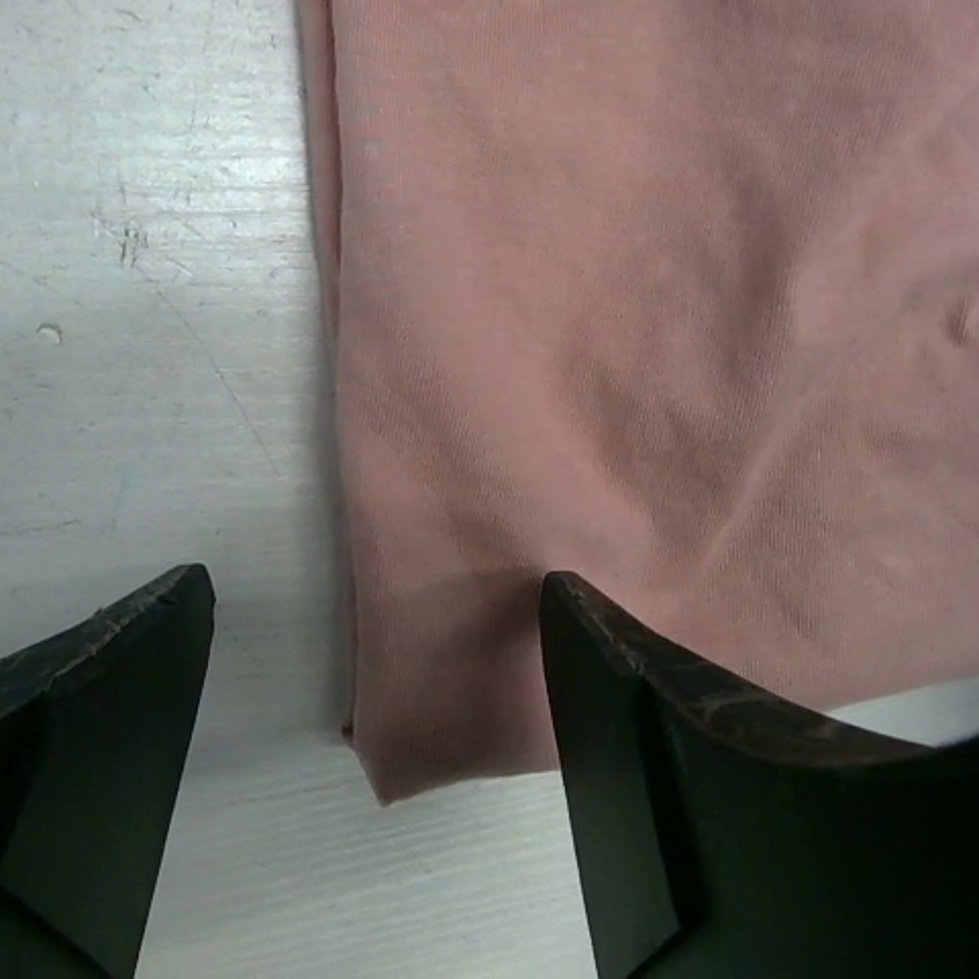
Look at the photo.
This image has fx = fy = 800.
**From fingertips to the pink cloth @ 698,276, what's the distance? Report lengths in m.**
0.086 m

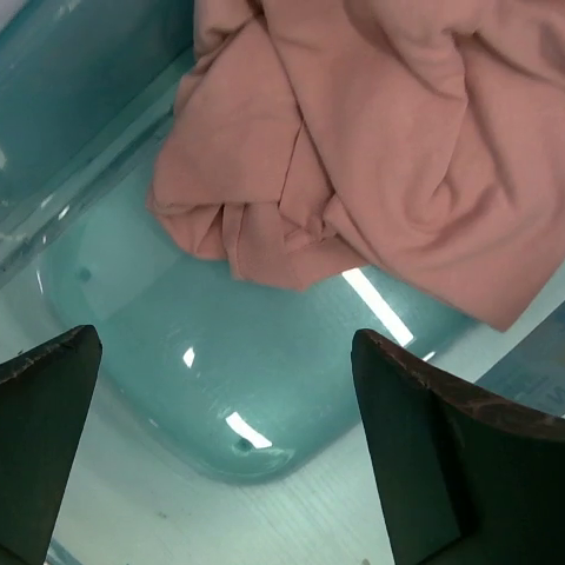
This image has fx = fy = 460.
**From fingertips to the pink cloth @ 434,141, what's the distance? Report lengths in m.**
0.125 m

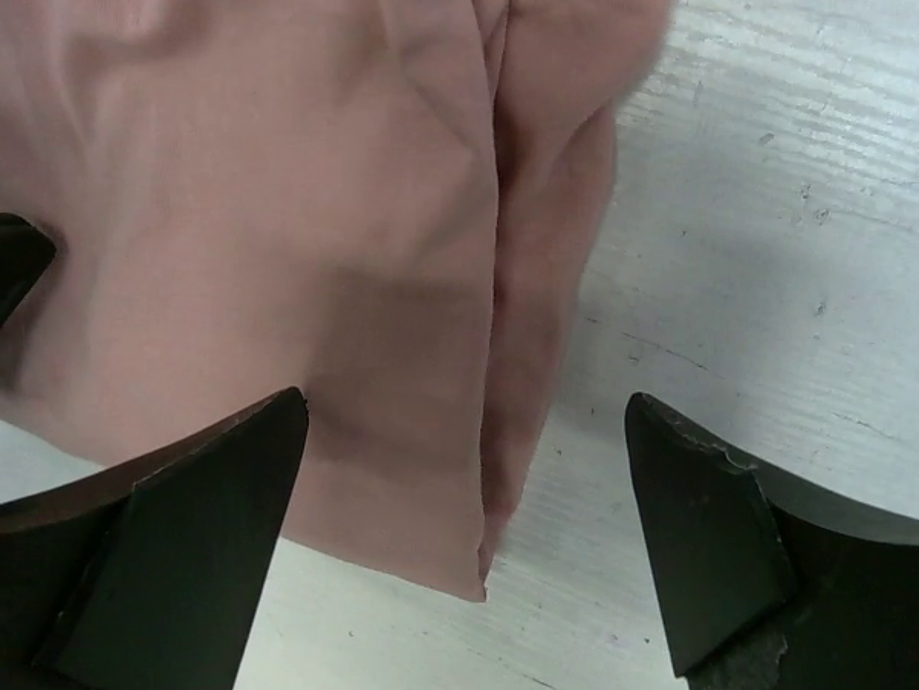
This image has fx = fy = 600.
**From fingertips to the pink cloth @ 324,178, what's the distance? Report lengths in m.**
0.067 m

